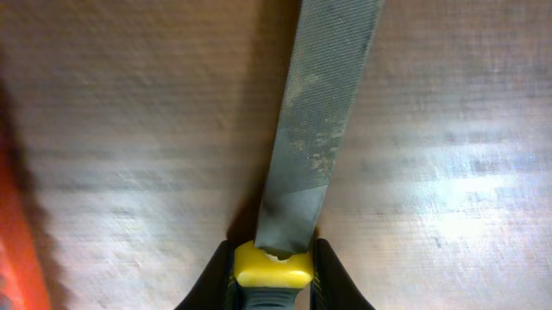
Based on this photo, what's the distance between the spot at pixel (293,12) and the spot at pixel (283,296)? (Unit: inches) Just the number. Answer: 3.1
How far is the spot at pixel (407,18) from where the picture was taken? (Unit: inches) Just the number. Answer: 2.6
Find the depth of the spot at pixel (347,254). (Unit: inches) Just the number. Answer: 3.9
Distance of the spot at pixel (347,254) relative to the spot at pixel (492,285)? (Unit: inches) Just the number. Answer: 2.5
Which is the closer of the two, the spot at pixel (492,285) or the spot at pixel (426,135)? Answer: spot at pixel (426,135)
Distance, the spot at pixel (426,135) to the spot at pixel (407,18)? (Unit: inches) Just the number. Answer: 1.3
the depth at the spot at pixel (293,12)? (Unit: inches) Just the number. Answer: 2.5
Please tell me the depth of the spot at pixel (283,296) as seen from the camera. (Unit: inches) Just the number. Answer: 3.3
